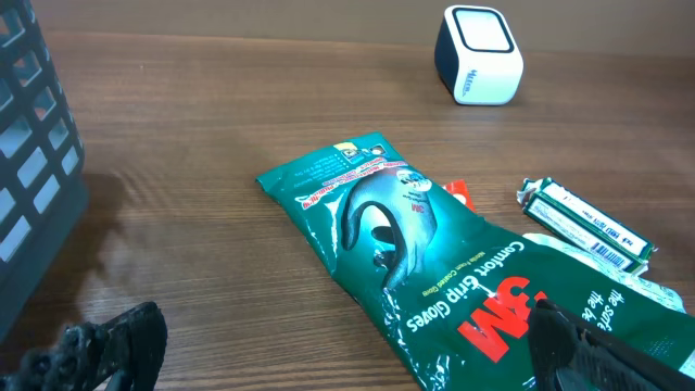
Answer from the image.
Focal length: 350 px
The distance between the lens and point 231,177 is 325 mm.
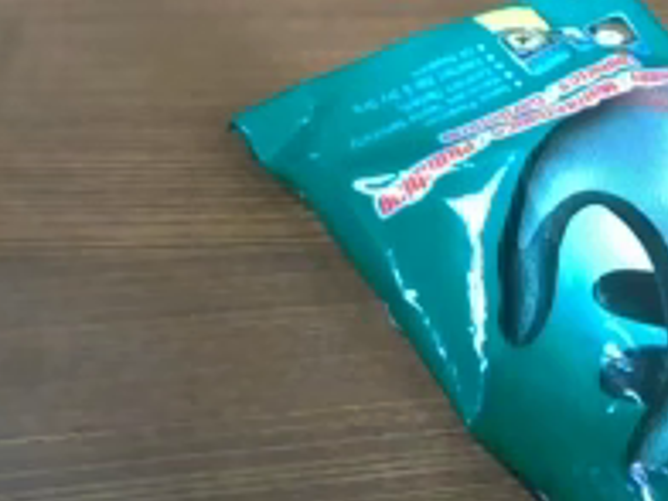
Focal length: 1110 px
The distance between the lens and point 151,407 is 271 mm.
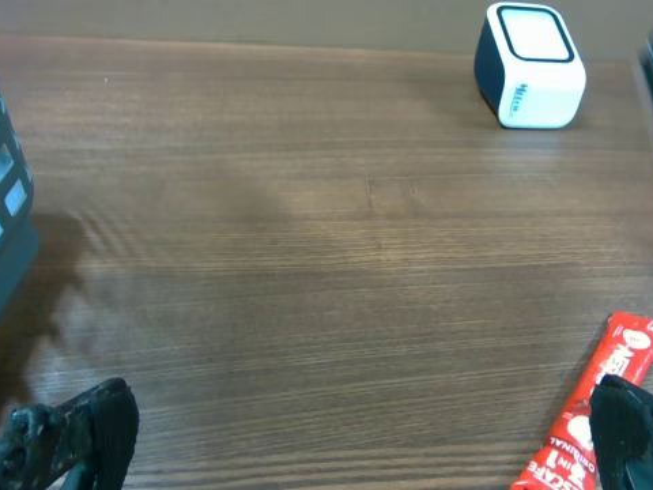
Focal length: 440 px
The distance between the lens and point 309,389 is 240 mm.
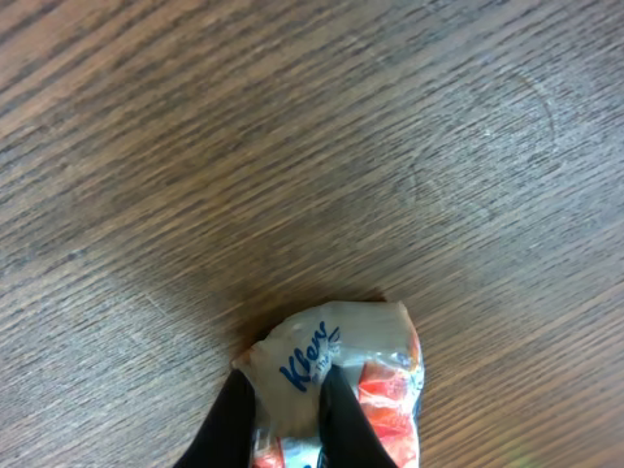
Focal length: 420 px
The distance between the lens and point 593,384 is 161 mm.
